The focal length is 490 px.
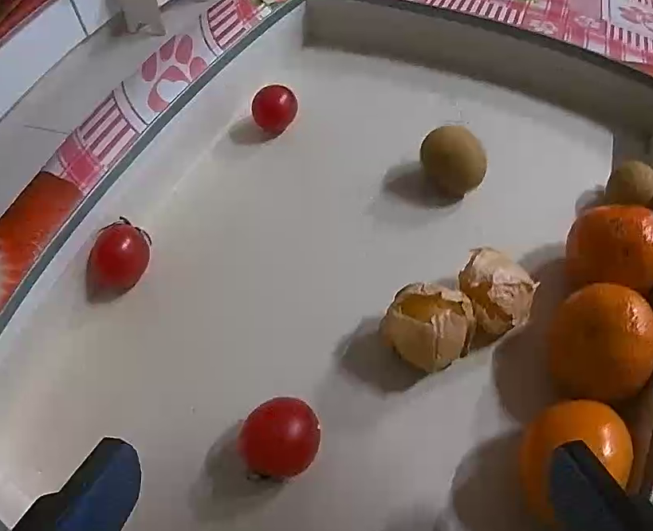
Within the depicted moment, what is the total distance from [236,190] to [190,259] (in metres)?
0.038

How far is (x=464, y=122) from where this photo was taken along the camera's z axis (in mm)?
223

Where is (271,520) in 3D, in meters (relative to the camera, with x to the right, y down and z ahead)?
(-0.017, 0.077, 0.136)

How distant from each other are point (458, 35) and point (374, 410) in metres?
0.194

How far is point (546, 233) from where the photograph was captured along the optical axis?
0.606 feet

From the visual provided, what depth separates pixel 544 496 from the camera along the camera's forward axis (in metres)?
0.112

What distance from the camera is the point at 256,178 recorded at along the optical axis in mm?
214

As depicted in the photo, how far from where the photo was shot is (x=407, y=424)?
0.149m

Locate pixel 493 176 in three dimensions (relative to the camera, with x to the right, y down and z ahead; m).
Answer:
(0.072, -0.039, 0.203)

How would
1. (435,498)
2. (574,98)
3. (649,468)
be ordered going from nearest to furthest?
1. (649,468)
2. (435,498)
3. (574,98)

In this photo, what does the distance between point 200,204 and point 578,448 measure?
0.173m

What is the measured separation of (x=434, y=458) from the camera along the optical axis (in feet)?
0.466

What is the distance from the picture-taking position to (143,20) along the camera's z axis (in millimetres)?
1396

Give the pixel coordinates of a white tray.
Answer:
[297,251]

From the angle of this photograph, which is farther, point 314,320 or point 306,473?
point 314,320

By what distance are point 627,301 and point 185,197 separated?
0.179 meters

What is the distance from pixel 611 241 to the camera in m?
0.142

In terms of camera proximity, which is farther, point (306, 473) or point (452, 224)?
point (452, 224)
